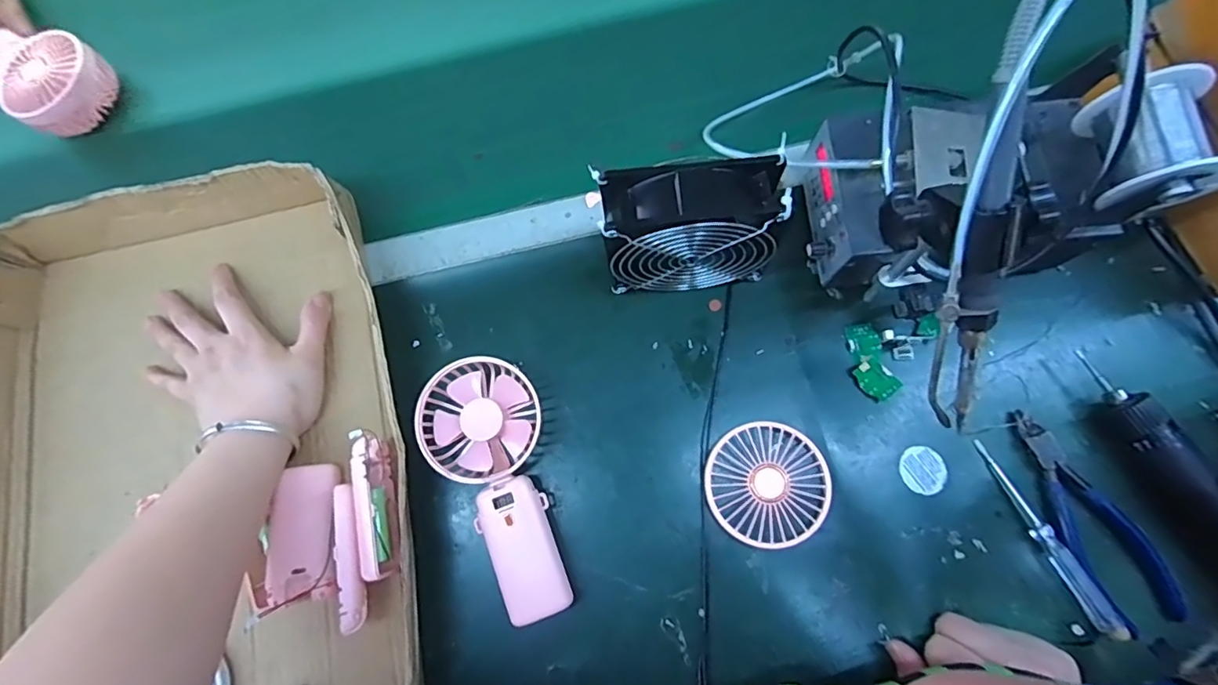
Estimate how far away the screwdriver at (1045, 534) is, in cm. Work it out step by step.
Opposite edges: (972, 443), (1128, 639)
True span parallel to the image plane ~ 17.3 cm
Span in the image = sqrt((1128 - 972)**2 + (639 - 443)**2) = 251 px
Focal length ~ 550 px
Distance = focal length * true span / span in the image = 550 * 17.3 / 251 = 37.9 cm
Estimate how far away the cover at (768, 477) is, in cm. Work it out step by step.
Opposite edges: (768, 420), (768, 549)
True span parallel to the image plane ~ 9.4 cm
Span in the image = 549 - 420 = 129 px
Distance = focal length * true span / span in the image = 550 * 9.4 / 129 = 40.1 cm
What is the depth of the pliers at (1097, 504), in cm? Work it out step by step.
Opposite edges: (1010, 413), (1173, 621)
True span parallel to the image plane ~ 18.4 cm
Span in the image = sqrt((1173 - 1010)**2 + (621 - 413)**2) = 264 px
Distance = focal length * true span / span in the image = 550 * 18.4 / 264 = 38.3 cm
